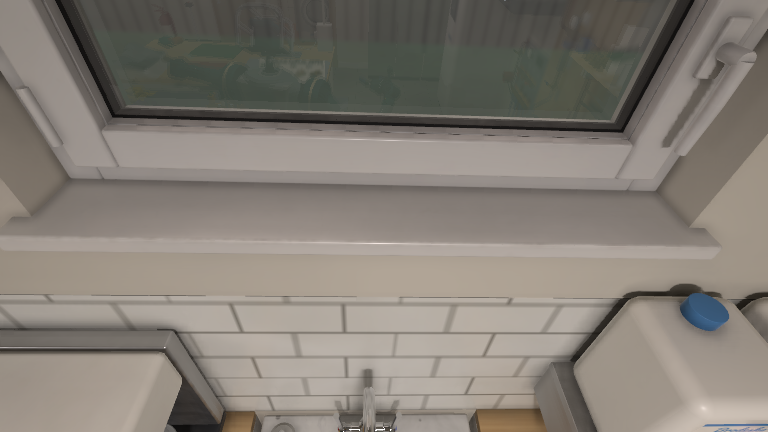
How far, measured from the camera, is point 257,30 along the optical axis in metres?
1.97

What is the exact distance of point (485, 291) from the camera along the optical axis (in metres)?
0.65

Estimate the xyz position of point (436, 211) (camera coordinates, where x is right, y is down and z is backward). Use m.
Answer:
(0.079, -0.007, -0.552)

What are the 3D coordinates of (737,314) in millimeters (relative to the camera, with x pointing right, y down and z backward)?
(585, 163, -609)

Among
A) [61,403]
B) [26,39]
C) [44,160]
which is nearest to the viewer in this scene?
[26,39]

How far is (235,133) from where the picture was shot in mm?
500

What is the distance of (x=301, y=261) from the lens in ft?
1.91

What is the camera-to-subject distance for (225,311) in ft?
2.19

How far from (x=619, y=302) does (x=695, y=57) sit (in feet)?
1.40

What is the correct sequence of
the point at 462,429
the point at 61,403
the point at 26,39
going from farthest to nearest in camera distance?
the point at 462,429
the point at 61,403
the point at 26,39

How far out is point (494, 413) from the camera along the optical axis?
100.7 cm

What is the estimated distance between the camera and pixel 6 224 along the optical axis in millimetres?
492

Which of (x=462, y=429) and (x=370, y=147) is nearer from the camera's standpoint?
(x=370, y=147)

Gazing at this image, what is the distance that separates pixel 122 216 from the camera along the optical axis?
1.683 feet

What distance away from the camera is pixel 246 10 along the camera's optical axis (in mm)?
1907

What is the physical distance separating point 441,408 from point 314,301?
58.3 cm

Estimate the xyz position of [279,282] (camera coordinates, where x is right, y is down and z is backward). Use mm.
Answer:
(-175, 111, -615)

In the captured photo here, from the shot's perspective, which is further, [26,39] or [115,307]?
[115,307]

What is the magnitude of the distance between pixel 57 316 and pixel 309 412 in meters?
0.62

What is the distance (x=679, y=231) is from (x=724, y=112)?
171 mm

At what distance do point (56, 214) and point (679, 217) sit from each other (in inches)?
35.92

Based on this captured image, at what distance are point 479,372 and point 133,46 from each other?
7.719 ft

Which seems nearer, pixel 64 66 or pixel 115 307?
pixel 64 66
